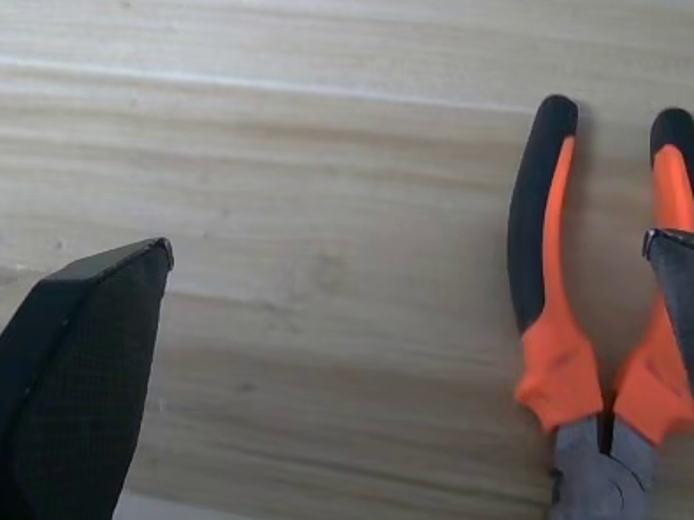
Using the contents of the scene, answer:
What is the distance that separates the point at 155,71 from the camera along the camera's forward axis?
0.248 m

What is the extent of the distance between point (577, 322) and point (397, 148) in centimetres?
7.8

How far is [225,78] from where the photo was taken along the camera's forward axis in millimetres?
245

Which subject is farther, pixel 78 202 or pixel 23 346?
pixel 78 202

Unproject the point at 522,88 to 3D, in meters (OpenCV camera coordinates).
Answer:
(0.060, -0.059, 0.233)

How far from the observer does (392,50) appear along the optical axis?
0.246 meters

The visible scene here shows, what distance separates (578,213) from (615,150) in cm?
2.8

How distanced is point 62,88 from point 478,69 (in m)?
0.150

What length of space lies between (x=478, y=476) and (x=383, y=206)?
8.4cm

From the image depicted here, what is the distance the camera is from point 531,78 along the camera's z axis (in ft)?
0.769

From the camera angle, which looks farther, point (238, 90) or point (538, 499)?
point (238, 90)

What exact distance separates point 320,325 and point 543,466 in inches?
2.80

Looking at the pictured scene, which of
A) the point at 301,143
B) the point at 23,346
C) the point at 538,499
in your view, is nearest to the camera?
the point at 23,346

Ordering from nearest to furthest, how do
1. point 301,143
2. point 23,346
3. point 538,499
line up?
point 23,346
point 538,499
point 301,143

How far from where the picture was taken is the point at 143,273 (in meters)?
0.095

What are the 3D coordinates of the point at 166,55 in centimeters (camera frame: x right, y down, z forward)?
(-6.7, -7.6, 25.1)

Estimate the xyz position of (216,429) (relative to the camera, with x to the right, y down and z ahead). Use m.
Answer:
(-0.036, 0.047, 0.198)

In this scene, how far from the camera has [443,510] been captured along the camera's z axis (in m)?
0.182

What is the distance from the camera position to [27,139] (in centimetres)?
23.9

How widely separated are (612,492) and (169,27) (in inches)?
8.38

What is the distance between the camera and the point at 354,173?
0.736ft

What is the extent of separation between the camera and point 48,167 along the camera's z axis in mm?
234

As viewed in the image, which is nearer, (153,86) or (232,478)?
(232,478)
